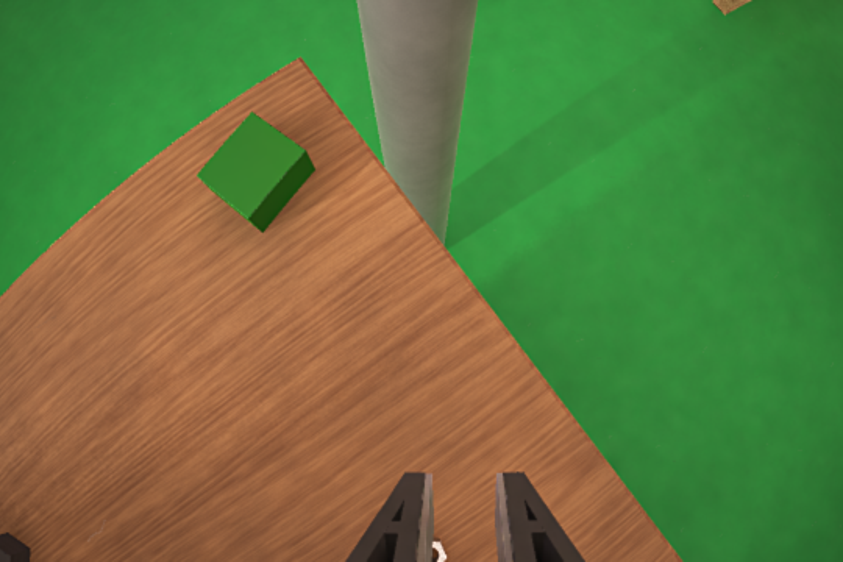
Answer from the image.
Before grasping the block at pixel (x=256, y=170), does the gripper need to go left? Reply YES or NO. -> YES.
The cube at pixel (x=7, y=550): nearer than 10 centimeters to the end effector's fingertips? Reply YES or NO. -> NO.
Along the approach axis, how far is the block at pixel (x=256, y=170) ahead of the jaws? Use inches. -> It's 4.5 inches.
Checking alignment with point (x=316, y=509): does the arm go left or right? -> Left!
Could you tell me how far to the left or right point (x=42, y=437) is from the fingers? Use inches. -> 8.4 inches left, approximately.
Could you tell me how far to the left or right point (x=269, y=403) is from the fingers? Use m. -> 0.083 meters left, more or less.
